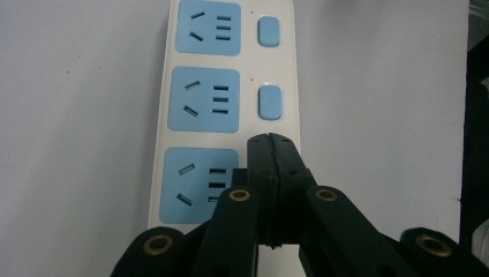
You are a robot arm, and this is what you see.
How is the power strip positioned relative to the camera? Give its x, y, z in inches, where the axes are x right, y up, z backward. (-0.3, 0.7, -5.0)
What is the position of the blue switch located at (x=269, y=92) expressed in the camera frame? Axes: x right, y up, z backward. Answer in inches. (0.5, 0.9, -5.1)
